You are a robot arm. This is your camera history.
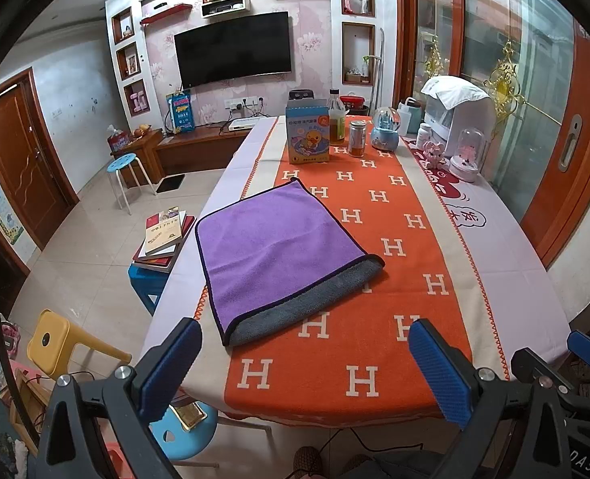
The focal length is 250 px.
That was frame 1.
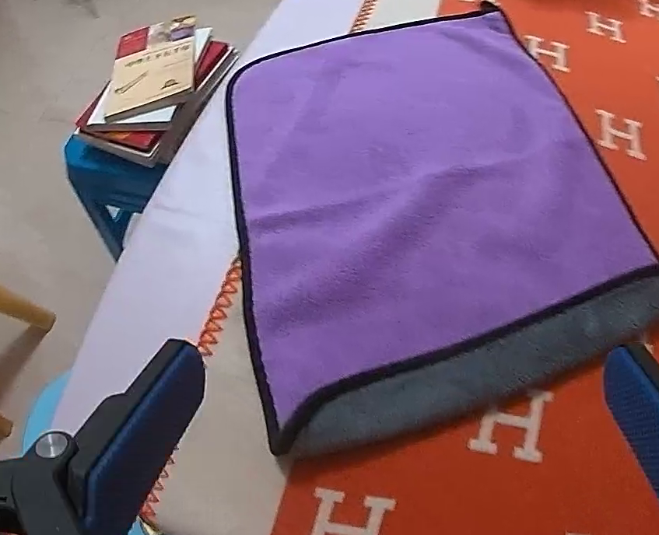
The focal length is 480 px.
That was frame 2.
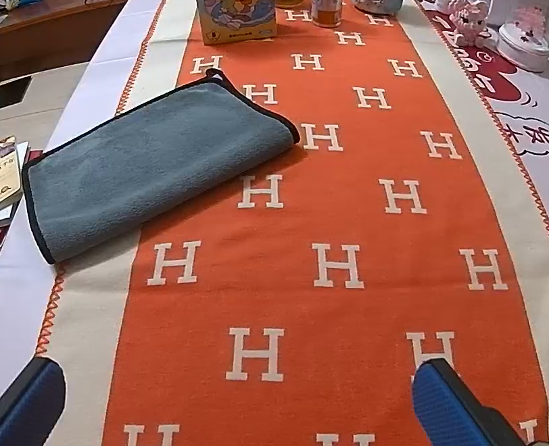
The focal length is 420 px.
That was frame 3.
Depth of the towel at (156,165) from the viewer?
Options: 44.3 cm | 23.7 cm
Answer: 44.3 cm
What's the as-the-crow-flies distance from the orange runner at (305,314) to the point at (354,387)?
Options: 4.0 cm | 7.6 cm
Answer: 7.6 cm
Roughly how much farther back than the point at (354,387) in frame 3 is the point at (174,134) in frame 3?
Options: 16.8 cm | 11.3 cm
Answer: 16.8 cm
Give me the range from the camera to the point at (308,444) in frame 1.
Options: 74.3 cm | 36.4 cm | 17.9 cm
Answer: 74.3 cm
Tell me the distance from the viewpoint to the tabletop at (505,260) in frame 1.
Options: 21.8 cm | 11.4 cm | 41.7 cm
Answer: 41.7 cm
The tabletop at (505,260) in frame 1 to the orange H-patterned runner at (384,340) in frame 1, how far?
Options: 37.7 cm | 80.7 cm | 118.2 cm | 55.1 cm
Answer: 37.7 cm
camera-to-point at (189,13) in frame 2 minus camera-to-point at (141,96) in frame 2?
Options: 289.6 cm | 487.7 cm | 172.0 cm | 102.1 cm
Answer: 102.1 cm
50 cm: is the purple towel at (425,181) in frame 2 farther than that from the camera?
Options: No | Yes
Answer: No
